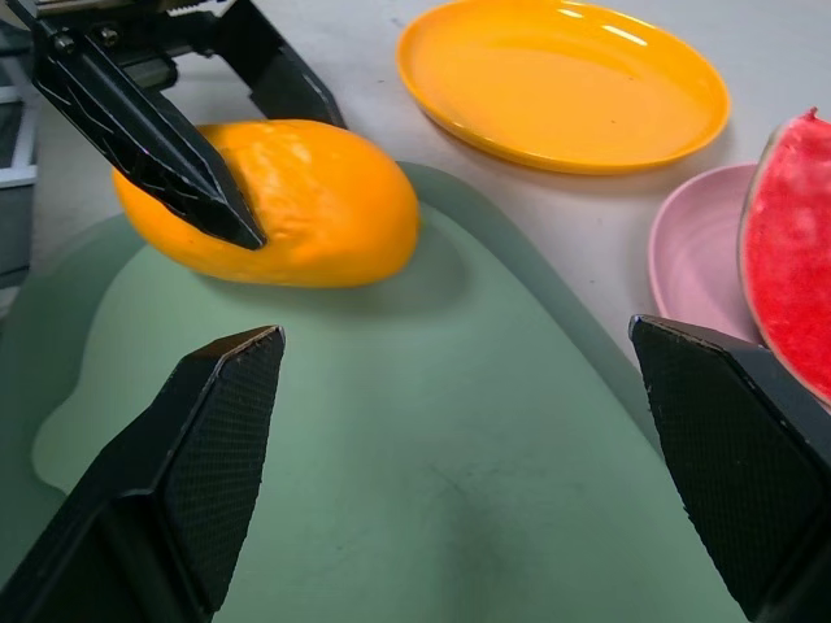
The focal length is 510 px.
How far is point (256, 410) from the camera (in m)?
0.086
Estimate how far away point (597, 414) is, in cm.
17.4
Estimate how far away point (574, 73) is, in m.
0.332
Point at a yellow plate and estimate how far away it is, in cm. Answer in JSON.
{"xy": [573, 87], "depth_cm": 32.1}
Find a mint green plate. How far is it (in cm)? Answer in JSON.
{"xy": [460, 474], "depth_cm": 16.0}
